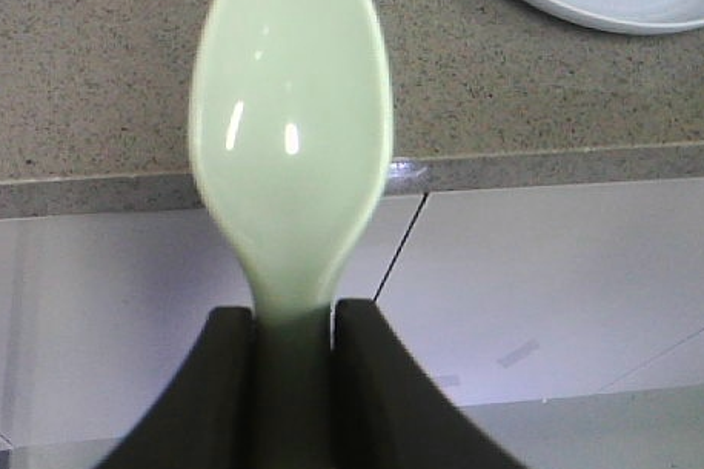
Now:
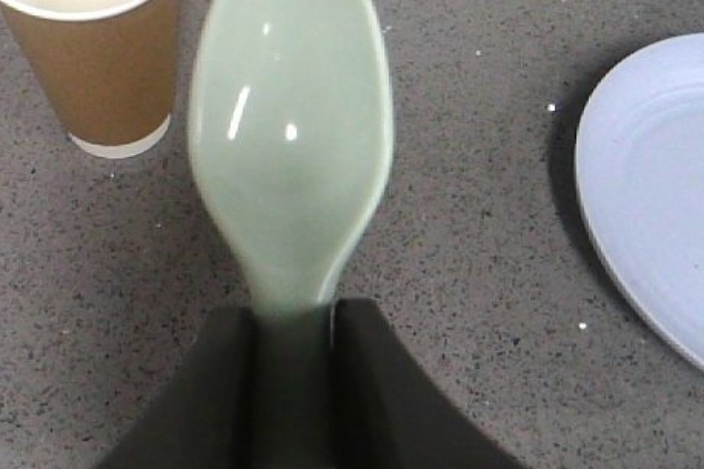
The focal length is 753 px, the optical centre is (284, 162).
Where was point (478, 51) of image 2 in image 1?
out of view
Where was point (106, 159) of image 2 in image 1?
out of view
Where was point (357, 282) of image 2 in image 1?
out of view
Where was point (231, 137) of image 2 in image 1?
moved
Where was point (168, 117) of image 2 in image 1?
out of view
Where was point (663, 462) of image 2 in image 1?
[500, 68]
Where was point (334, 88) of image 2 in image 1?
moved
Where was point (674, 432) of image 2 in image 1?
[510, 52]
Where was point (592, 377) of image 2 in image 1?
[451, 19]
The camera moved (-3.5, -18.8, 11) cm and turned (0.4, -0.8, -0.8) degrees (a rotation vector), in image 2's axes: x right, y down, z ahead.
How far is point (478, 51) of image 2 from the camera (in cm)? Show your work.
In image 1: out of view, so can't triangulate
Depth by eye ≈ 46.1 cm
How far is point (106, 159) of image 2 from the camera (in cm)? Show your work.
In image 1: out of view, so can't triangulate
Depth by eye ≈ 40.6 cm
